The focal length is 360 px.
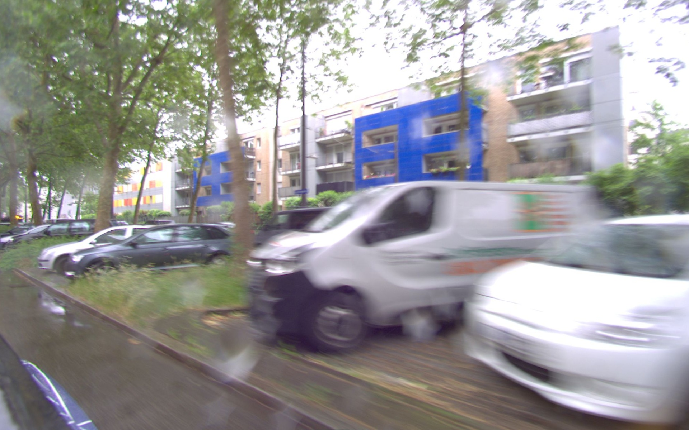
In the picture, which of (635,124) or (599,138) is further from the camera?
(635,124)

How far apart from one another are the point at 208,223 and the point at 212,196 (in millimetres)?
6981

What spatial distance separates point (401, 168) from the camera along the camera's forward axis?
29144 millimetres

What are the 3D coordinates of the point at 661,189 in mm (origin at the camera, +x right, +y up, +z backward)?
(14571, 1056, -16172)

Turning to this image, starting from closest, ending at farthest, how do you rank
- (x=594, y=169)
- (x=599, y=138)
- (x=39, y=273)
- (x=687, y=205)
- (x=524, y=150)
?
1. (x=39, y=273)
2. (x=687, y=205)
3. (x=599, y=138)
4. (x=594, y=169)
5. (x=524, y=150)

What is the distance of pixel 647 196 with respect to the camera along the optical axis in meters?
15.7

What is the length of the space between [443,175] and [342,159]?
39.2 ft

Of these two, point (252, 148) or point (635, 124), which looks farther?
point (252, 148)

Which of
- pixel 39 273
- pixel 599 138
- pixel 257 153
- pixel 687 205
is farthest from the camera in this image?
pixel 257 153

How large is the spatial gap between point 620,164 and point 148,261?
2352 cm

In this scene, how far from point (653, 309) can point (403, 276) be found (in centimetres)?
208

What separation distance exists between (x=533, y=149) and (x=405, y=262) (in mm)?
24245

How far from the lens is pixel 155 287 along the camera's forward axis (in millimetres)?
7758

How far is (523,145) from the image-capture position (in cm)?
2331

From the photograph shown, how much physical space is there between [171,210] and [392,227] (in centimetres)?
6546

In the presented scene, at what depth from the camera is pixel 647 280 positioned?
3.15 m

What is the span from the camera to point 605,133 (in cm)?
2039

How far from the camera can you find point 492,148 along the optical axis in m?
26.0

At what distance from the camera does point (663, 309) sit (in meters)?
2.46

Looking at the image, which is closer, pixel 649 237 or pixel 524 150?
pixel 649 237

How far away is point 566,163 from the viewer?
76.8 feet

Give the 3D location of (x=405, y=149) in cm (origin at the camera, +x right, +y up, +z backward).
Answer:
(536, 504, -2907)

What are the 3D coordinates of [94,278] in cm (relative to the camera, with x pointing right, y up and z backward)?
(-568, -147, -831)
